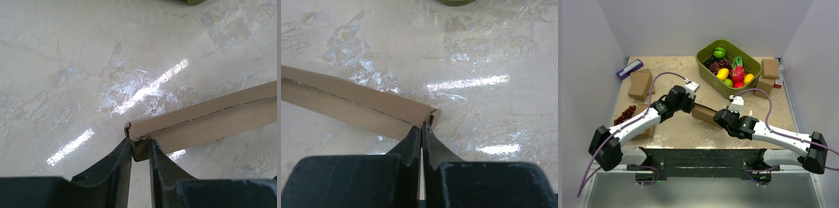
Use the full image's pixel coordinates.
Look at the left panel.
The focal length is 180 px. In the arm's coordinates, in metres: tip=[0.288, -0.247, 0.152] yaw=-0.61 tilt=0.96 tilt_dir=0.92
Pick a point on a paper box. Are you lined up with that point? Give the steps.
Paper box: pixel (221, 115)
Spot straight below the gripper: (140, 141)
Offset right in the image ≈ 0.071 m
Offset up in the image ≈ 0.023 m
Image right, in the arm's axes = (cos(yaw), sin(yaw)) = (cos(-0.61), sin(-0.61)) = (0.820, -0.573)
Image up, in the arm's axes = (-sin(yaw), cos(yaw)) = (0.573, 0.820)
Move = offset right × image right + offset up × image up = 0.071 × (0.820, -0.573) + 0.023 × (0.573, 0.820) = (0.071, -0.022) m
New position = tip + move = (0.288, -0.247) + (0.071, -0.022) = (0.359, -0.269) m
Length of the move = √(0.071² + (-0.022)²) = 0.074 m
Lined up (within 0.02 m)? 0.074 ≥ 0.02, so no
